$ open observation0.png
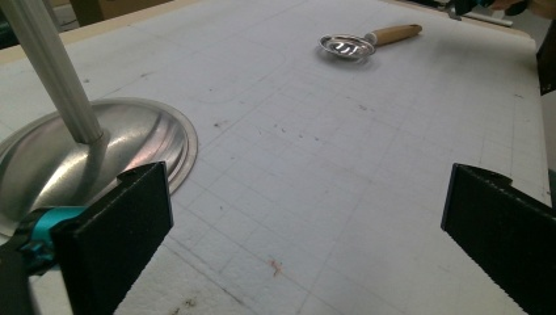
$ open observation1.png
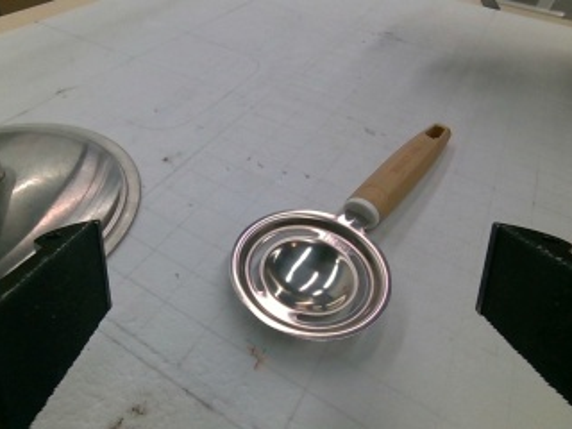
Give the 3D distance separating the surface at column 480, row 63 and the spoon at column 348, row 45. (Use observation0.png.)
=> 191 millimeters
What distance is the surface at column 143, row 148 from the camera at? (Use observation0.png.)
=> 212 millimeters
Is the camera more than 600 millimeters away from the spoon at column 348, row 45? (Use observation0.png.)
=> no
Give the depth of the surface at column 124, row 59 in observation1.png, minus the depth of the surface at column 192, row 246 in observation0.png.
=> 157 millimeters
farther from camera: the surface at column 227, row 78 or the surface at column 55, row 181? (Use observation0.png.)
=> the surface at column 227, row 78
